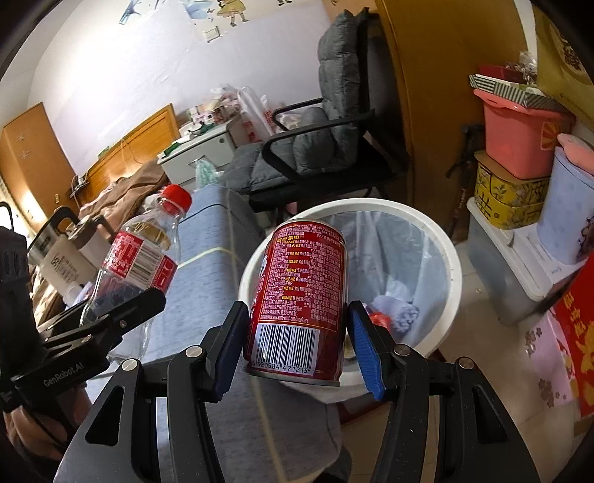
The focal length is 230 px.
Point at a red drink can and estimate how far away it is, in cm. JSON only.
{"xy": [301, 297], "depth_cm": 10.1}
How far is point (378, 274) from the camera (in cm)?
35.3
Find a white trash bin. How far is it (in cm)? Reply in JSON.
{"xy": [451, 256], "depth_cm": 19.4}
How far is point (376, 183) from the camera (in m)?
0.595
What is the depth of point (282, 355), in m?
0.088
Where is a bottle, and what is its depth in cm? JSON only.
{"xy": [137, 260], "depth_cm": 13.3}
